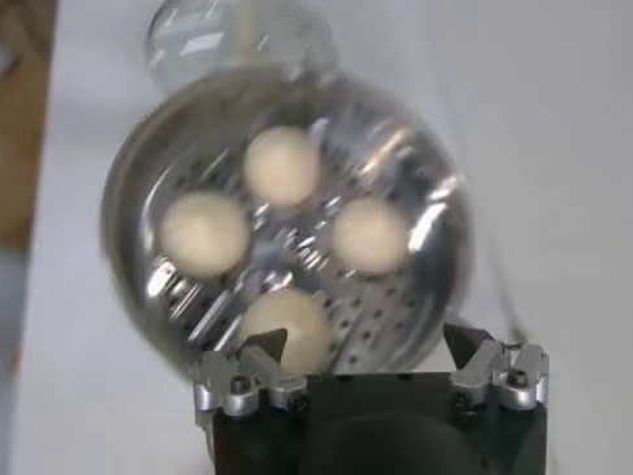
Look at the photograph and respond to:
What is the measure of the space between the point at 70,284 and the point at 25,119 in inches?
44.26

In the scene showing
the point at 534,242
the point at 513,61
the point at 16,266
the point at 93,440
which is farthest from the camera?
the point at 16,266

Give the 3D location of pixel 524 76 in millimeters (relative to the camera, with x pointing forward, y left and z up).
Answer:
(689, -350, 271)

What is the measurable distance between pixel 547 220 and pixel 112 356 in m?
0.60

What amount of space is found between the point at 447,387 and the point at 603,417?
19.78 inches

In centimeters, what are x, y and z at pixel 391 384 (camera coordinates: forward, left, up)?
(16.1, -2.9, -5.6)

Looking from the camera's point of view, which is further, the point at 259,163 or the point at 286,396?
the point at 259,163

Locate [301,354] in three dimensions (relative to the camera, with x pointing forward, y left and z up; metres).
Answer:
(0.325, 0.011, -0.089)

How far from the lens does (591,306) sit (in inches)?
21.89

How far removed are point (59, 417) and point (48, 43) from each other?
1446 millimetres

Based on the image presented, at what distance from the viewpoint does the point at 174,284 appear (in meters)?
0.38

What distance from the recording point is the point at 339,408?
14.8cm

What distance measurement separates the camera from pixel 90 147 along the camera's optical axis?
591 millimetres

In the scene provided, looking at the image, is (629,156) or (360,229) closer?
(360,229)

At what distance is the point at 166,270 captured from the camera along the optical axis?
1.250 ft

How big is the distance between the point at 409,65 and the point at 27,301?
25.16 inches

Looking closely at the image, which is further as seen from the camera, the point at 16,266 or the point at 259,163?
the point at 16,266

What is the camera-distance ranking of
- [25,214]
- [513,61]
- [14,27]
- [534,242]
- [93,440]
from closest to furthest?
[93,440]
[534,242]
[513,61]
[25,214]
[14,27]

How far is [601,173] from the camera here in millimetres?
631

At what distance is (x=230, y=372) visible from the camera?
169 millimetres

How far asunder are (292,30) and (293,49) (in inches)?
1.58

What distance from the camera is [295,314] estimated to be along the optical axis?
33.2 centimetres

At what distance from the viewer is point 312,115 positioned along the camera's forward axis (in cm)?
43.2
